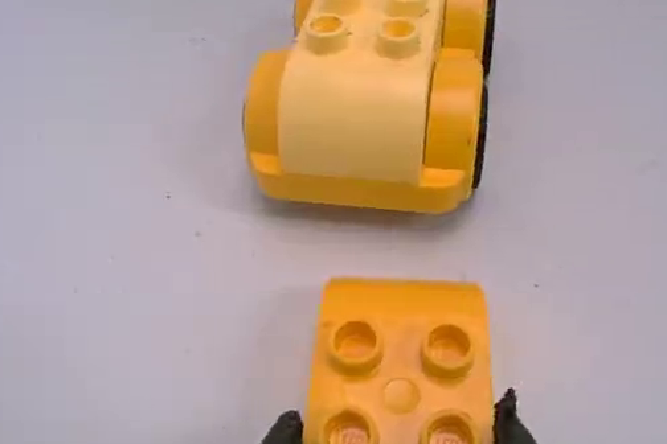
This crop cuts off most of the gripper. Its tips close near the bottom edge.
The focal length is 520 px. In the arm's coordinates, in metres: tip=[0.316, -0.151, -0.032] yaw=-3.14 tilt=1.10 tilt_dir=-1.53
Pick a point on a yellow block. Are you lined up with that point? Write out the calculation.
Yellow block: pixel (402, 391)
Going straight down, the gripper lands at: (397, 443)
Gap right in the picture ≈ 0.002 m
Gap up in the picture ≈ 0.005 m
Picture right, in the arm's axes = (cos(yaw), sin(yaw)) = (cos(-3.14), sin(-3.14)) = (-1.000, -0.002)
Picture up, in the arm's axes = (-sin(yaw), cos(yaw)) = (0.002, -1.000)
Move = gap right · picture right + gap up · picture up = 0.002 · (-1.000, -0.002) + 0.005 · (0.002, -1.000) = (-0.002, -0.005) m
New position = tip + move = (0.316, -0.151) + (-0.002, -0.005) = (0.314, -0.156) m
Length of the move = √((-0.002)² + (-0.005)²) = 0.005 m
Lined up (within 0.02 m)? 0.005 < 0.02, so yes
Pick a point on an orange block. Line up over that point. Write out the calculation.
Orange block: pixel (402, 352)
Going straight down, the gripper lands at: (397, 443)
Gap right in the picture ≈ 0.002 m
Gap up in the picture ≈ 0.012 m
Picture right, in the arm's axes = (cos(yaw), sin(yaw)) = (cos(-3.14), sin(-3.14)) = (-1.000, -0.002)
Picture up, in the arm's axes = (-sin(yaw), cos(yaw)) = (0.002, -1.000)
Move = gap right · picture right + gap up · picture up = 0.002 · (-1.000, -0.002) + 0.012 · (0.002, -1.000) = (-0.002, -0.012) m
New position = tip + move = (0.316, -0.151) + (-0.002, -0.012) = (0.314, -0.163) m
Length of the move = √((-0.002)² + (-0.012)²) = 0.012 m
Lined up already (within 0.02 m)? 0.012 < 0.02, so yes
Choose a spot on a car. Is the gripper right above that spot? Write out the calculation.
Car: pixel (354, 112)
Going straight down, the gripper lands at: (397, 443)
Gap right in the picture ≈ -0.007 m
Gap up in the picture ≈ 0.060 m
Picture right, in the arm's axes = (cos(yaw), sin(yaw)) = (cos(-3.14), sin(-3.14)) = (-1.000, -0.002)
Picture up, in the arm's axes = (-sin(yaw), cos(yaw)) = (0.002, -1.000)
Move = gap right · picture right + gap up · picture up = -0.007 · (-1.000, -0.002) + 0.060 · (0.002, -1.000) = (0.007, -0.060) m
New position = tip + move = (0.316, -0.151) + (0.007, -0.060) = (0.323, -0.211) m
Length of the move = √(0.007² + (-0.060)²) = 0.060 m
Lined up (within 0.02 m)? 0.060 ≥ 0.02, so no
